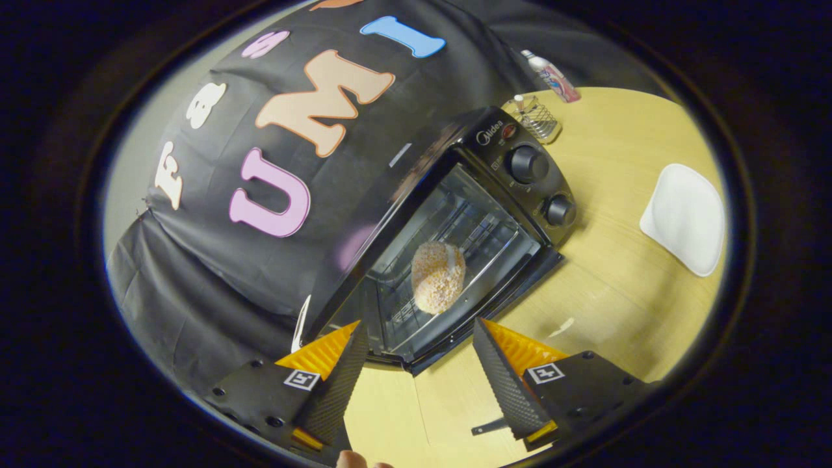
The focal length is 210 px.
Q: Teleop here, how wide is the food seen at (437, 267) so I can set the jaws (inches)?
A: 2.0
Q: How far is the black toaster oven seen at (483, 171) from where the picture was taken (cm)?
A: 15.0
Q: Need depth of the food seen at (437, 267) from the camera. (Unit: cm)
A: 19.8
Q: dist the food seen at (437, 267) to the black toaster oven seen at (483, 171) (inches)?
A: 4.2
